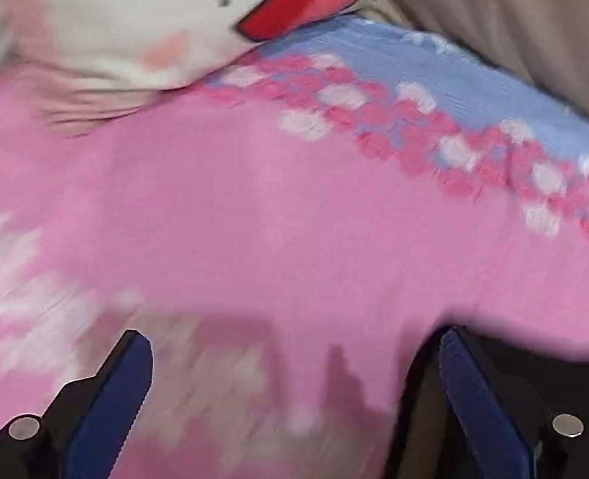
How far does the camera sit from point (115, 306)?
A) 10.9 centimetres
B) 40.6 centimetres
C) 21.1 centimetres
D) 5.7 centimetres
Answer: C) 21.1 centimetres
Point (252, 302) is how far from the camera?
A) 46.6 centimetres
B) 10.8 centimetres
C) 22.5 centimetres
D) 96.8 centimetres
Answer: C) 22.5 centimetres
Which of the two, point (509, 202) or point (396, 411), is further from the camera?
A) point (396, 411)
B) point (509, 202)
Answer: B) point (509, 202)
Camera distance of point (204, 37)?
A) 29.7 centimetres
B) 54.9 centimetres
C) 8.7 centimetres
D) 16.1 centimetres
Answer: A) 29.7 centimetres
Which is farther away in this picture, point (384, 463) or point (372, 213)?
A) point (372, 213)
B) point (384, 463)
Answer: A) point (372, 213)
